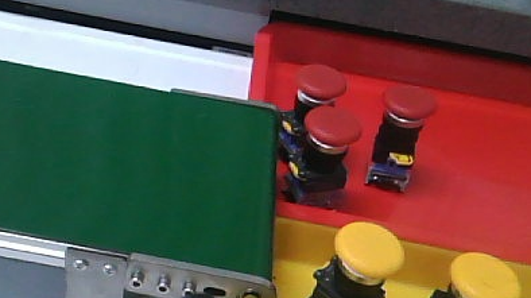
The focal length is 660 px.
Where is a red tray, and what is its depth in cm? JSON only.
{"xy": [512, 173], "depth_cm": 54.3}
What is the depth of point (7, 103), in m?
0.428
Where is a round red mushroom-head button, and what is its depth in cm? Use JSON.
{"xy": [414, 103], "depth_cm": 46.7}
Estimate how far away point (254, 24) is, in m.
0.617
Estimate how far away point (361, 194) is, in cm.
50.3
